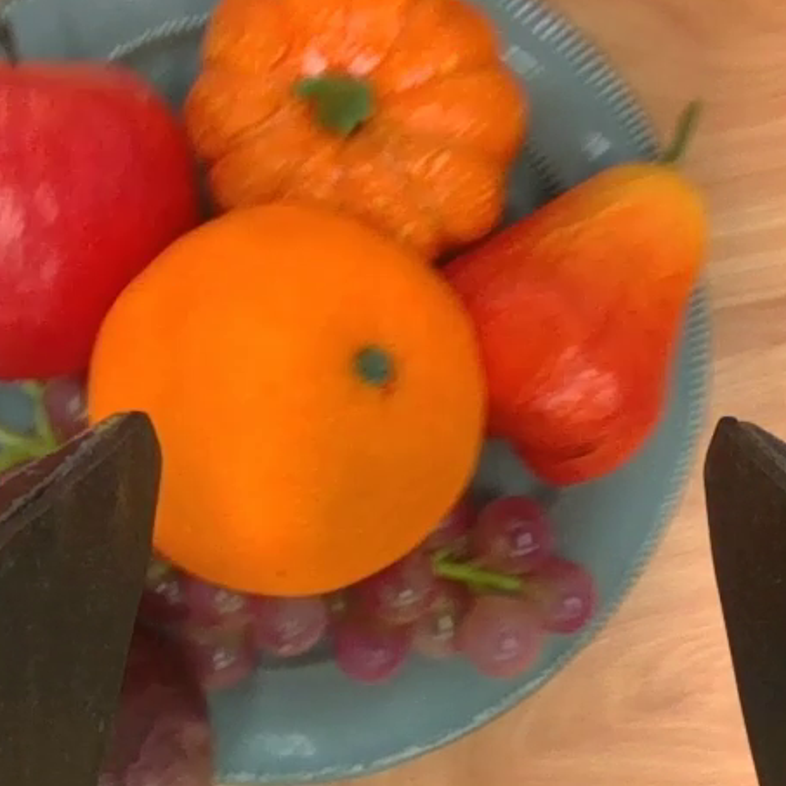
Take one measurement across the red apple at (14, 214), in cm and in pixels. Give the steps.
Physical size ≈ 6.7 cm
Endpoints: (14, 63), (14, 380)
Apparent size = 380 - 63 = 317 px
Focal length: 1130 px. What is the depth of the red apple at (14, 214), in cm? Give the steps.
Distance from the camera = focal length * physical size / apparent size = 1130 * 6.7 / 317 = 23.9 cm
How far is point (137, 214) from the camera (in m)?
0.238
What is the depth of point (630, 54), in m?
0.316
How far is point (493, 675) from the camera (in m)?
0.261
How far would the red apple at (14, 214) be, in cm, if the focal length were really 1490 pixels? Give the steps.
Distance from the camera = focal length * physical size / apparent size = 1490 * 6.7 / 317 = 31.5 cm
